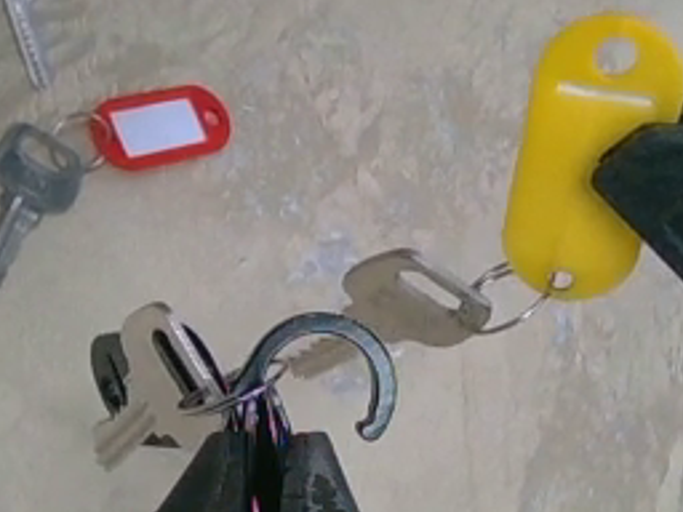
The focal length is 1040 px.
From the camera's view, is it untrue that the yellow tag seen at (609,78) is not to the right of the red-tag key seen at (158,126)? -> Yes
Relative to the red-tag key seen at (158,126), does the yellow tag seen at (609,78) belong to the foreground or the background of the shot? -> The foreground
Which direction should the yellow tag seen at (609,78) be pushed, away from the camera or toward the camera, so it ends up the same distance from the lens as the red-tag key seen at (158,126)? -> Away from the camera
If a robot that mixes up left and right were told to grab the one on the right in this view, which of the red-tag key seen at (158,126) or the yellow tag seen at (609,78) would it grab? -> The red-tag key
